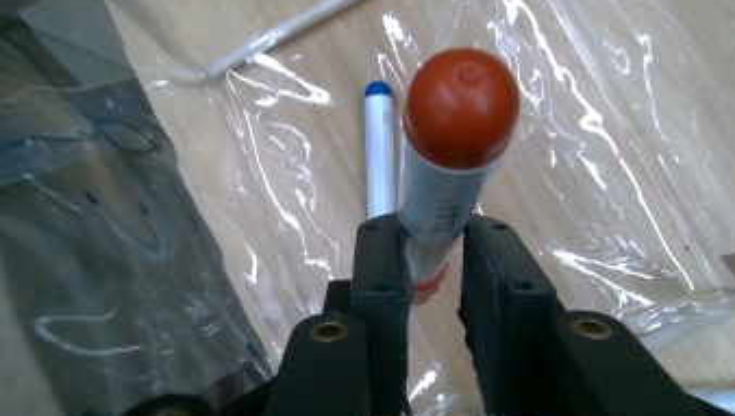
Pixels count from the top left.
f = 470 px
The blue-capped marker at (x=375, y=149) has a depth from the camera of 9.9 in.
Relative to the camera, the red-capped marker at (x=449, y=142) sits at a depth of 2.6 in.
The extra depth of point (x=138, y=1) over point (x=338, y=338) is 8.9 in.
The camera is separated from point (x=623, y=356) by 2.4 in.
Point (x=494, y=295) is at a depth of 3.0 in.
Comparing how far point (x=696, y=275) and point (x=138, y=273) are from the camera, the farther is point (x=138, y=273).
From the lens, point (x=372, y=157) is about 9.9 in away.
